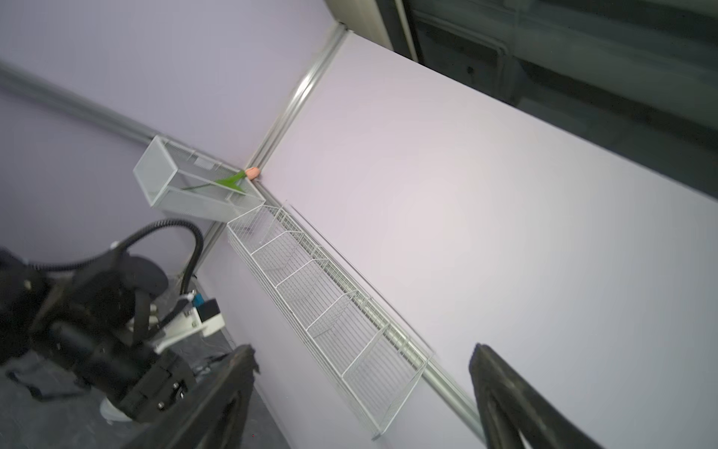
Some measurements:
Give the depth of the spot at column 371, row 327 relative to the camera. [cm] It's roughly 61.2 centimeters from the lens.
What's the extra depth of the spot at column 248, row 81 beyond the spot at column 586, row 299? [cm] Just about 25.0 centimeters.
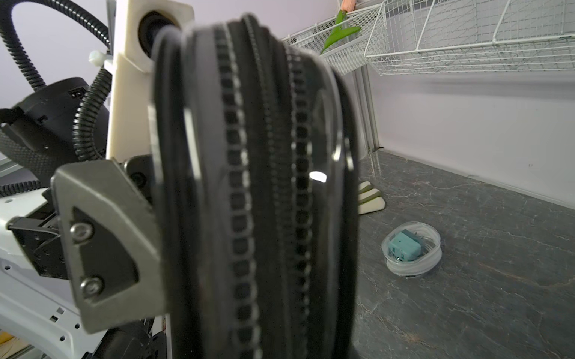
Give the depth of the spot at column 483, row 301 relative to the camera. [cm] It's roughly 39.7 centimeters from the lens.
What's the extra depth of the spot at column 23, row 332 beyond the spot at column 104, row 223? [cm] Just about 18.9 centimeters.
